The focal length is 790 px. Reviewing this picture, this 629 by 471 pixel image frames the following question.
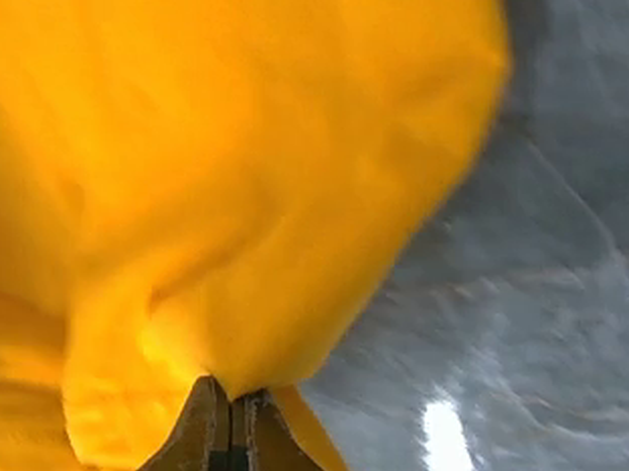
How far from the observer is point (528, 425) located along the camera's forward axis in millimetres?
184

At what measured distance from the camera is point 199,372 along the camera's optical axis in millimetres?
159

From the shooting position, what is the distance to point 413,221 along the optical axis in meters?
0.159

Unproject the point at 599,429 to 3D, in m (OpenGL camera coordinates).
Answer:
(0.062, -0.043, -0.176)

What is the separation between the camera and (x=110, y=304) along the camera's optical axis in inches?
7.32

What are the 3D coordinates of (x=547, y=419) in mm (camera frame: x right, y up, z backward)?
(52, -42, -181)

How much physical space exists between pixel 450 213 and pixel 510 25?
4.0 cm

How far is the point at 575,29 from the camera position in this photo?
14.4cm

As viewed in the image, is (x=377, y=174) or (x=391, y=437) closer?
(x=377, y=174)

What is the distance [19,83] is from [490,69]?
113 mm

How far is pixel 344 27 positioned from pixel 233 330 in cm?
6.3

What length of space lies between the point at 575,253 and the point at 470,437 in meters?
0.057

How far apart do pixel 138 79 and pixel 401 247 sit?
0.070 meters

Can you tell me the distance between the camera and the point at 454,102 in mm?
150

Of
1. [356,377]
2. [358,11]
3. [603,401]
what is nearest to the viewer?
[358,11]

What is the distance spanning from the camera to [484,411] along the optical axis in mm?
187

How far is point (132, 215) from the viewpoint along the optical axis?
0.186 metres

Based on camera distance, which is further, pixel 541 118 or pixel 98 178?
pixel 98 178

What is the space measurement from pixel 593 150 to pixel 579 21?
0.078 feet

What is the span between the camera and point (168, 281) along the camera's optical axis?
17.6 centimetres

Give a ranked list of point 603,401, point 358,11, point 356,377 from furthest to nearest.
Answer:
point 356,377 > point 603,401 > point 358,11

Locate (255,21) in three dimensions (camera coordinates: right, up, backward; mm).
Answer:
(-12, 43, -163)
